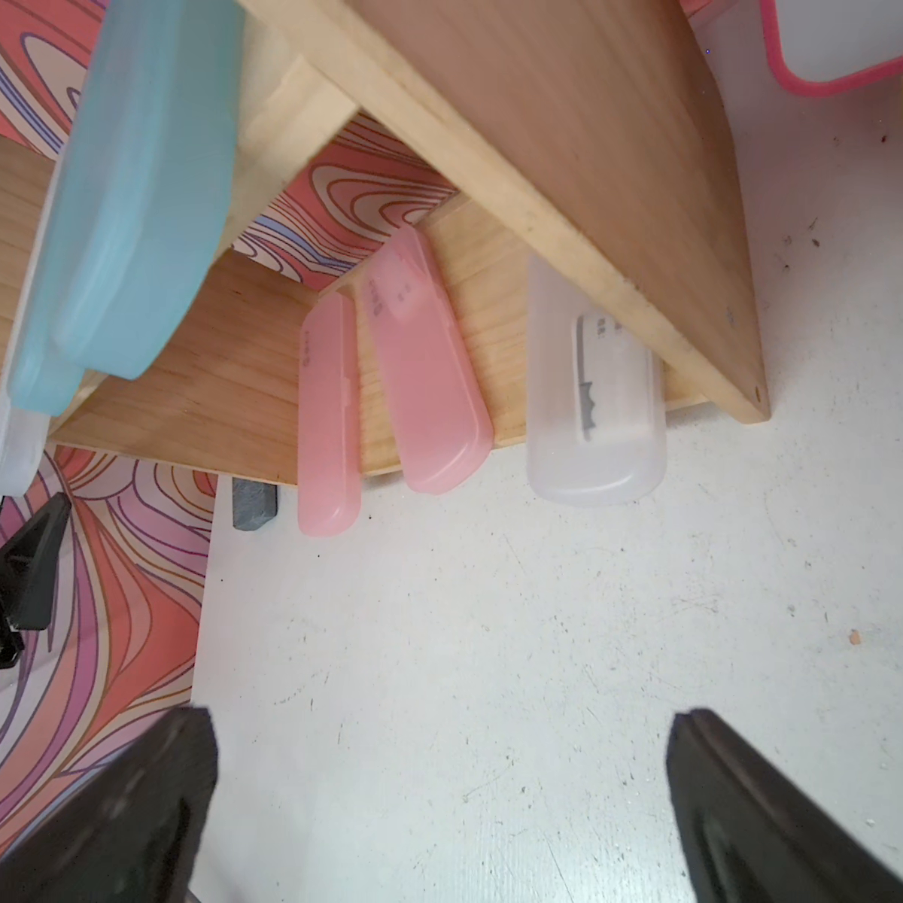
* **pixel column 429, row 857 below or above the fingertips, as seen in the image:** below
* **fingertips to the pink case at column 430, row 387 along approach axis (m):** 0.283
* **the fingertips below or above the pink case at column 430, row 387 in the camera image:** below
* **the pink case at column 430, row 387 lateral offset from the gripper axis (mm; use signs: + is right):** -16
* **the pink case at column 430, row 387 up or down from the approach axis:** down
